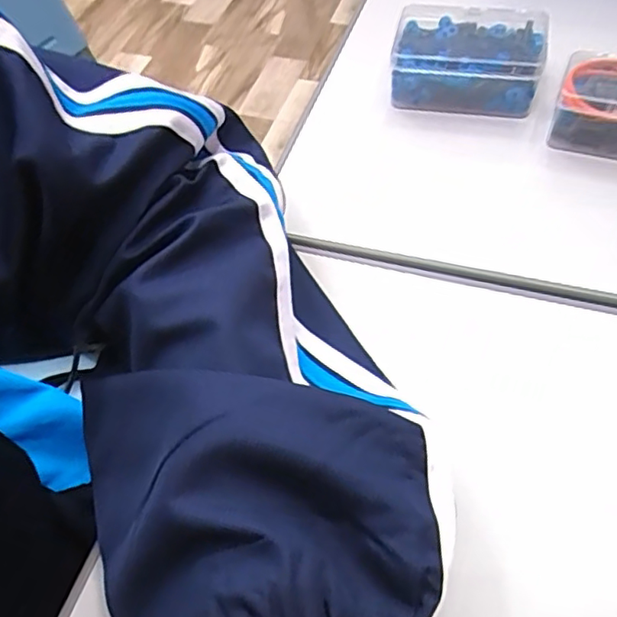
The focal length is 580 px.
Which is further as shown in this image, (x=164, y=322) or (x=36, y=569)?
(x=36, y=569)

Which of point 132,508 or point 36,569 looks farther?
point 36,569

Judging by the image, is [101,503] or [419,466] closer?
[419,466]

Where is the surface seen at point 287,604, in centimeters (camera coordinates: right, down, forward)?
(-0.6, 8.9, 16.8)

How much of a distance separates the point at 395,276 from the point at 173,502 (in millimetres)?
181

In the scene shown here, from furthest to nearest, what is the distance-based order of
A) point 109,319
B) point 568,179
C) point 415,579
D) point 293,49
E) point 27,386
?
1. point 293,49
2. point 27,386
3. point 568,179
4. point 109,319
5. point 415,579

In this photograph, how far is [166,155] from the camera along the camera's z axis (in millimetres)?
260

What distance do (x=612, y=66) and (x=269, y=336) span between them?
266 mm

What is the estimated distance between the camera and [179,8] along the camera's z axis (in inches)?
67.55

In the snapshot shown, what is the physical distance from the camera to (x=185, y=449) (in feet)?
0.645

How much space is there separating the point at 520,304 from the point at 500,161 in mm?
108

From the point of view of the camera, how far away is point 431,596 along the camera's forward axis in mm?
180

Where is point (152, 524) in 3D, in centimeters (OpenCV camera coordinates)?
(-5.3, 7.4, 19.2)

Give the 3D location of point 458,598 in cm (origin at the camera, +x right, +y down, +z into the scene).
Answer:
(5.8, 11.3, 21.7)

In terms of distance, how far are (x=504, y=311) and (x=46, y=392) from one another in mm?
319

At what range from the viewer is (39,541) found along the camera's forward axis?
325 mm

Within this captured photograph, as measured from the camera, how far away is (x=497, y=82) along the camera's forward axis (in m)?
0.374

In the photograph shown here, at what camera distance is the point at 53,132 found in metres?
0.226

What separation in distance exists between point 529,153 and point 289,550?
0.285 meters

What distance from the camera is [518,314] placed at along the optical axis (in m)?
0.311

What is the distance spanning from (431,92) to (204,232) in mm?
216

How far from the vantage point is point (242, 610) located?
0.168m

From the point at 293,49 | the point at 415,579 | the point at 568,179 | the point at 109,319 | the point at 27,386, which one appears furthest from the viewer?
the point at 293,49
